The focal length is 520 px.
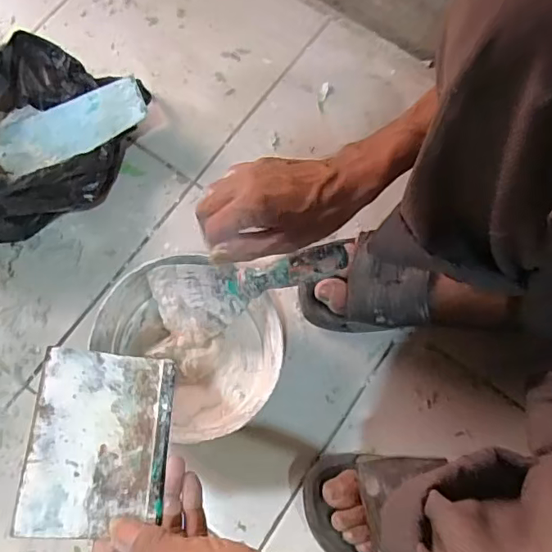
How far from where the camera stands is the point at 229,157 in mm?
651

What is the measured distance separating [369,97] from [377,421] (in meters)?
0.401

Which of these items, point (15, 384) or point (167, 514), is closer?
point (167, 514)

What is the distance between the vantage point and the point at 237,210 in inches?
15.31

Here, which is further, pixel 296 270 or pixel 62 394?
pixel 296 270

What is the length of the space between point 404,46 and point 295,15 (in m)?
0.149

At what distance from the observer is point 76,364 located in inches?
13.76

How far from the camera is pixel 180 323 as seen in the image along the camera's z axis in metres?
0.546

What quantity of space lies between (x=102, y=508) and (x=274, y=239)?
219 millimetres

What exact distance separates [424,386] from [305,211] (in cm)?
29.7

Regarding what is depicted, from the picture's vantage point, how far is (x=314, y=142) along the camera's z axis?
2.157 ft

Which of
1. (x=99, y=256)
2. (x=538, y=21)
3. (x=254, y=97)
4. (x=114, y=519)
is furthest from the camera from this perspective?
(x=254, y=97)

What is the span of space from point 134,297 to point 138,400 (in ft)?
0.705

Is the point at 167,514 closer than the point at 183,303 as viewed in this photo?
Yes

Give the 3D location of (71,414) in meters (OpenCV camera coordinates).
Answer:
(-0.138, 0.092, 0.338)

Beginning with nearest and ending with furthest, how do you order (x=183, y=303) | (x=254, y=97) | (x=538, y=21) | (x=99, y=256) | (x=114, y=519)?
(x=538, y=21) < (x=114, y=519) < (x=183, y=303) < (x=99, y=256) < (x=254, y=97)

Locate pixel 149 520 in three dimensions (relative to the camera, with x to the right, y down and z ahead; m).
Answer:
(-0.083, 0.159, 0.330)

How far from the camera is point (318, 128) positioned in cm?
65.9

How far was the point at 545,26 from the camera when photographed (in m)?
0.192

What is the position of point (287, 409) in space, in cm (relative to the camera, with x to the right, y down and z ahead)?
(1.0, 14.4, 56.2)

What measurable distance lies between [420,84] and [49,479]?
612 millimetres

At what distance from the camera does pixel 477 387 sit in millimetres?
585

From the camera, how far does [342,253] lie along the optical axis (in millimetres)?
471
